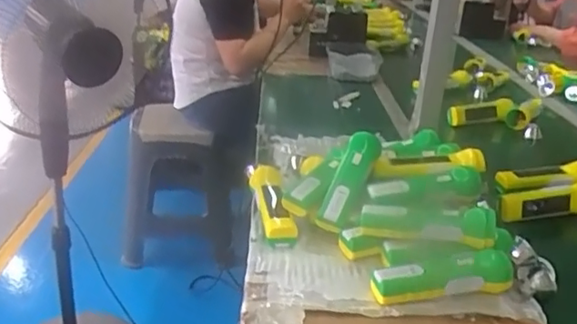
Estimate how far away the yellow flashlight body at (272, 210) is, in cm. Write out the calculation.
Edge pixels: (260, 164), (285, 246)
Physical span ≈ 12.3 cm
Span in pixels = sqrt((285 - 260)^2 + (246 - 164)^2) = 86 px
Focal length ≈ 580 px
Depth = focal length * physical span / span in pixels = 580 * 12.3 / 86 = 83.0 cm
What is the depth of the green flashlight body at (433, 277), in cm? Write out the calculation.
Edge pixels: (370, 284), (514, 269)
Physical span ≈ 17.1 cm
Span in pixels = sqrt((514 - 370)^2 + (284 - 269)^2) = 145 px
Depth = focal length * physical span / span in pixels = 580 * 17.1 / 145 = 68.4 cm
